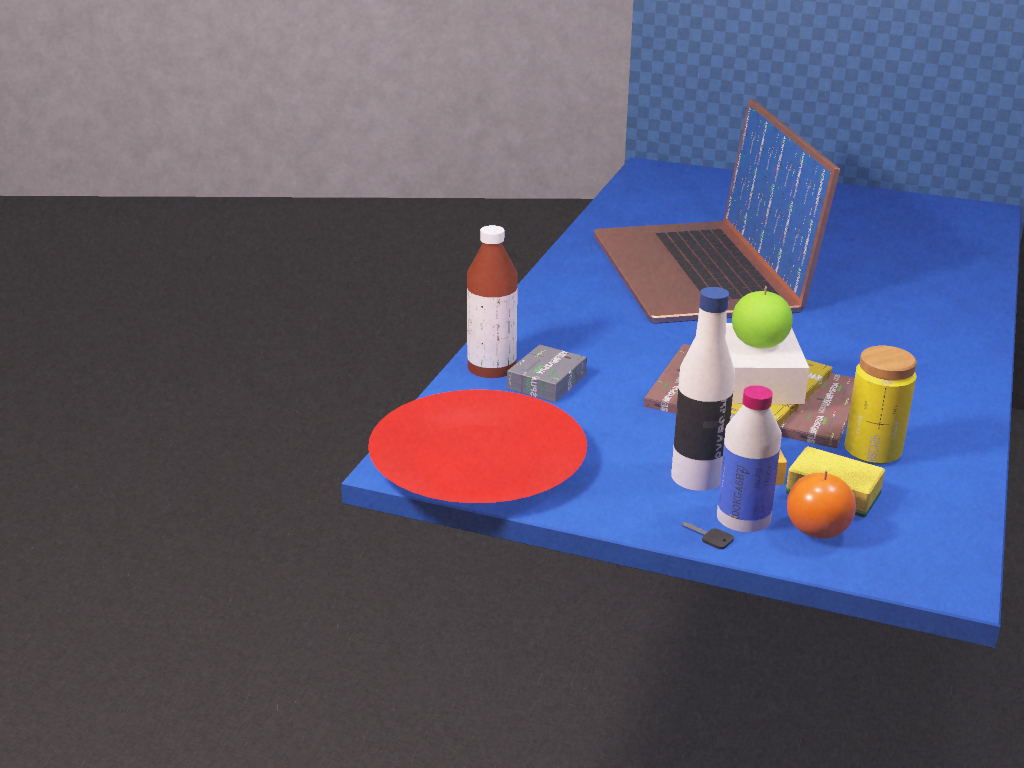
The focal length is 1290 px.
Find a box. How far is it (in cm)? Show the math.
Location: (546, 373)
Opposite edges: (515, 364), (578, 381)
Apparent size = sqrt((578 - 515)^2 + (381 - 364)^2) = 65 px
True size: about 8.3 cm
Depth = focal length * true size / apparent size = 1290 * 8.3 / 65 = 164.7 cm
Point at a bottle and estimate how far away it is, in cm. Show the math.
Location: (704, 398)
Opposite edges: (679, 386), (732, 391)
Apparent size = sqrt((732 - 679)^2 + (391 - 386)^2) = 53 px
True size: about 5.7 cm
Depth = focal length * true size / apparent size = 1290 * 5.7 / 53 = 138.7 cm
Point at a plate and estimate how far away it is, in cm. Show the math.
Location: (477, 446)
Opposite edges: (369, 446), (586, 446)
Apparent size = 586 - 369 = 217 px
True size: about 25.1 cm
Depth = focal length * true size / apparent size = 1290 * 25.1 / 217 = 149.2 cm
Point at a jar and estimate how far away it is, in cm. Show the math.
Location: (880, 404)
Opposite edges: (871, 463), (890, 346)
Apparent size = sqrt((890 - 871)^2 + (463 - 346)^2) = 119 px
True size: about 13.8 cm
Depth = focal length * true size / apparent size = 1290 * 13.8 / 119 = 149.6 cm
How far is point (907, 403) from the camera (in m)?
1.472
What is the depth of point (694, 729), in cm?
218.2
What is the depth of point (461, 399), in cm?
159.6
